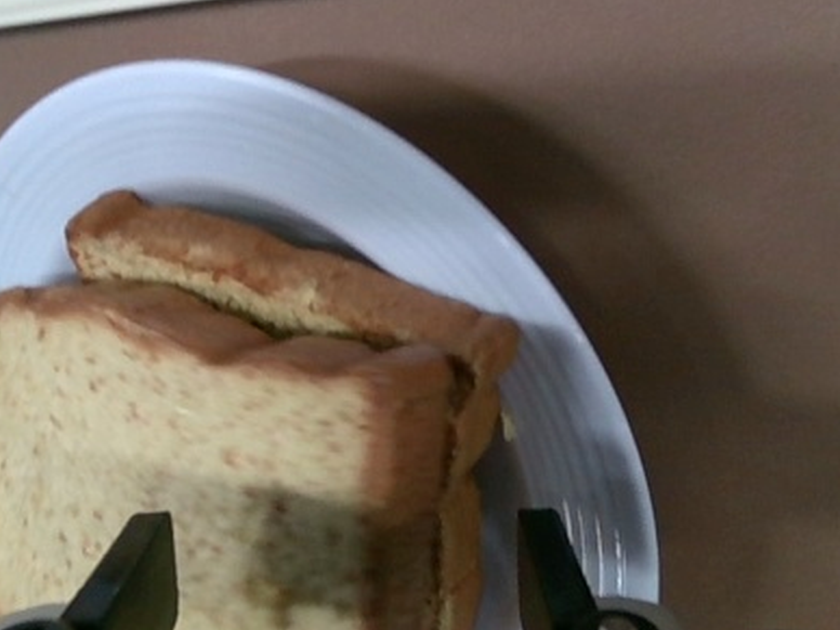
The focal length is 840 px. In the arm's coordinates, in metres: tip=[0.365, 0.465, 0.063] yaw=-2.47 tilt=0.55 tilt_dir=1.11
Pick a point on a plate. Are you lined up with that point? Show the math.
Plate: pixel (245, 141)
Going straight down, the gripper lands at: (345, 542)
Offset right in the image ≈ -0.043 m
Offset up in the image ≈ 0.069 m
Image right, in the arm's axes = (cos(yaw), sin(yaw)) = (cos(-2.47), sin(-2.47)) = (-0.783, -0.622)
Image up, in the arm's axes = (-sin(yaw), cos(yaw)) = (0.622, -0.783)
Move = offset right × image right + offset up × image up = -0.043 × (-0.783, -0.622) + 0.069 × (0.622, -0.783) = (0.077, -0.027) m
Target = tip + move = (0.365, 0.465) + (0.077, -0.027) = (0.442, 0.438) m
Length of the move = √(0.077² + (-0.027)²) = 0.082 m
Lined up (within 0.02 m)? 0.082 ≥ 0.02, so no
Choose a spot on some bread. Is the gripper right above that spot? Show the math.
Bread: pixel (120, 401)
Going straight down, the gripper lands at: (345, 542)
Offset right in the image ≈ -0.056 m
Offset up in the image ≈ 0.018 m
Image right, in the arm's axes = (cos(yaw), sin(yaw)) = (cos(-2.47), sin(-2.47)) = (-0.783, -0.622)
Image up, in the arm's axes = (-sin(yaw), cos(yaw)) = (0.622, -0.783)
Move = offset right × image right + offset up × image up = -0.056 × (-0.783, -0.622) + 0.018 × (0.622, -0.783) = (0.055, 0.021) m
Target = tip + move = (0.365, 0.465) + (0.055, 0.021) = (0.420, 0.486) m
Length of the move = √(0.055² + 0.021²) = 0.059 m
Lined up (within 0.02 m)? 0.059 ≥ 0.02, so no
